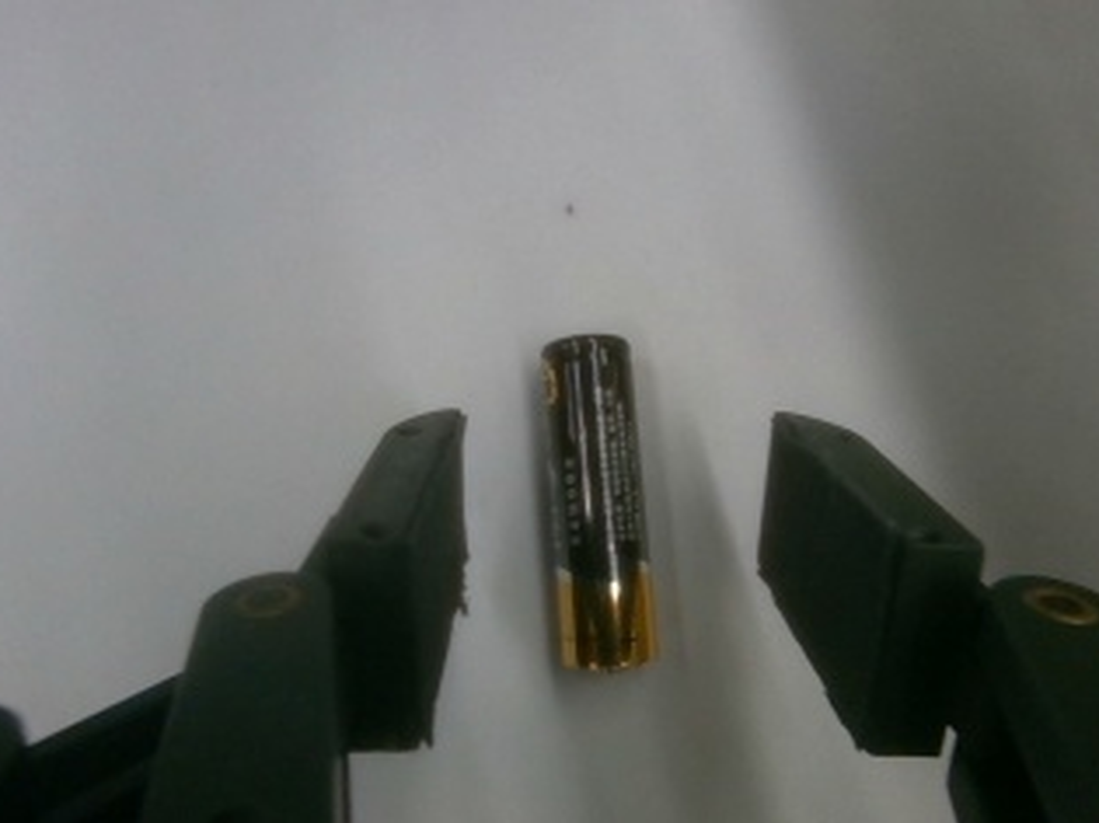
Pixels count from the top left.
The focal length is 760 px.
Give me the width of the battery near (601, 503), please. Measure in cm. Return JSON.
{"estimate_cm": 1.4}
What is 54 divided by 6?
54 divided by 6 is 9.
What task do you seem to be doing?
You seem to be lining up to pick up a battery.
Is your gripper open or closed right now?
Your gripper is open.
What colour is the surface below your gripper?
The surface is white or light grey.
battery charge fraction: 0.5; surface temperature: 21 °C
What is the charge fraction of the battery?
0.5
